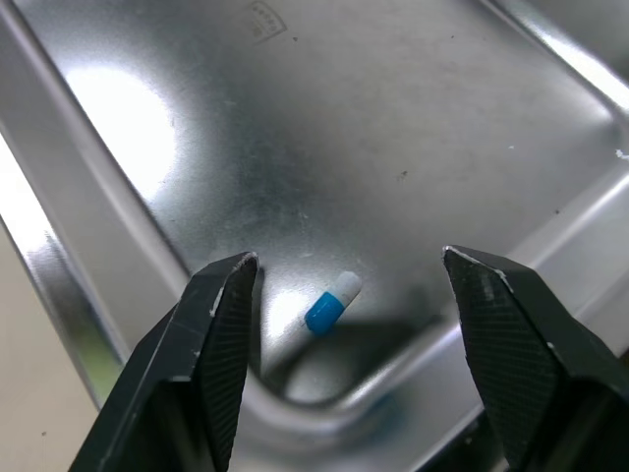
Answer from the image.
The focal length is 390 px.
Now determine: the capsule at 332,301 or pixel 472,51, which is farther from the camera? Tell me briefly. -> Looks like pixel 472,51.
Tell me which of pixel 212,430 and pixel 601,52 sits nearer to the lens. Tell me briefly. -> That would be pixel 212,430.
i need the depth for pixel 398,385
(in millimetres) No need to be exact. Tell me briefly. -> Somewhere near 100 millimeters.
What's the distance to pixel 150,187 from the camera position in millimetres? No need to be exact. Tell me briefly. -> Depth: 121 millimeters.
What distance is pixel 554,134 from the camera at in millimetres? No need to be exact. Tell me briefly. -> It's 134 millimeters away.
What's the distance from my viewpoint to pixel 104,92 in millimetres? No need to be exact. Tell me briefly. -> Somewhere near 134 millimeters.
